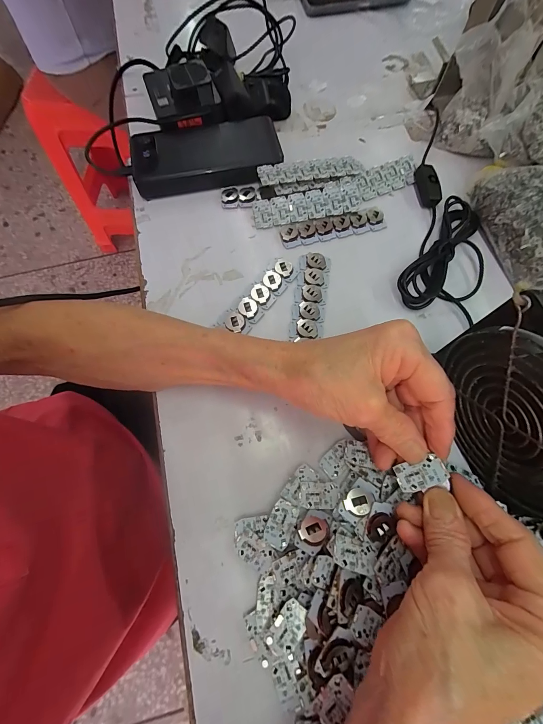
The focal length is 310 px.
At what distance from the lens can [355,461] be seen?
22.2 cm

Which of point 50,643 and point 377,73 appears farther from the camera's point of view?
point 377,73

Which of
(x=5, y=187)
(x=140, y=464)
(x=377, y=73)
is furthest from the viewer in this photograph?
(x=5, y=187)

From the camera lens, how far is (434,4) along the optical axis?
1.478ft

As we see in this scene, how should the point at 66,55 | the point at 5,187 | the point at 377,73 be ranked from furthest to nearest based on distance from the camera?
the point at 5,187 > the point at 66,55 > the point at 377,73

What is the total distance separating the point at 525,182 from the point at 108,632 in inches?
19.96

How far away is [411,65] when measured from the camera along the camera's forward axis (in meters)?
0.42

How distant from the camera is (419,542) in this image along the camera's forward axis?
0.592 ft

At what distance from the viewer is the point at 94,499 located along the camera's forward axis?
11.27 inches

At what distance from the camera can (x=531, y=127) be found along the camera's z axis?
290 mm

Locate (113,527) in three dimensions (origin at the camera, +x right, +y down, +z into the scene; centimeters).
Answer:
(-14.9, 15.7, 29.1)

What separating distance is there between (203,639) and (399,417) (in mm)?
191

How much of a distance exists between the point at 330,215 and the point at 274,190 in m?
0.06

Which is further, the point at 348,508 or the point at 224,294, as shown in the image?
the point at 224,294

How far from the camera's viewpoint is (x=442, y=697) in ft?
0.40

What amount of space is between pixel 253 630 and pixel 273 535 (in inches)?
2.24

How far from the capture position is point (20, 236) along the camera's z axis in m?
1.40

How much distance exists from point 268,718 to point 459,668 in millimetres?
133

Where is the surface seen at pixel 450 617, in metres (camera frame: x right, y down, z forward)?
(0.078, 0.112, 0.134)

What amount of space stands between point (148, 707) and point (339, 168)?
124.8 centimetres

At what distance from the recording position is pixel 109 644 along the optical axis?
22.7 cm

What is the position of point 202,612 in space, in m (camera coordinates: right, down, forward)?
(-0.046, 0.166, 0.204)
